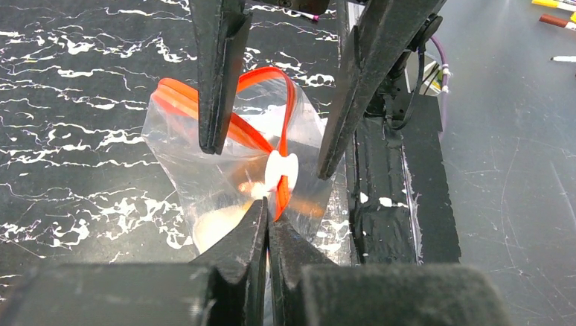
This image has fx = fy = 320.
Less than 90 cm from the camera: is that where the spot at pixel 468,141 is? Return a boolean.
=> True
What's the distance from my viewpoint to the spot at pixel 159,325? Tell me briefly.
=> About 3.0 cm from the camera.
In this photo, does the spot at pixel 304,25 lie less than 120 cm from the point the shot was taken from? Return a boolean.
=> True
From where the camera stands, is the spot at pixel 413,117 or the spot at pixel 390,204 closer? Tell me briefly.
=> The spot at pixel 390,204 is in front.
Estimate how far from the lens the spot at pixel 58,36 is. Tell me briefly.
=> I'd say 49.4 cm.
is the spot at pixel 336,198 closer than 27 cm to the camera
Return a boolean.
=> False
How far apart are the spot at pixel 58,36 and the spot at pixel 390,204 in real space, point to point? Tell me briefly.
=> I get 56.2 cm.
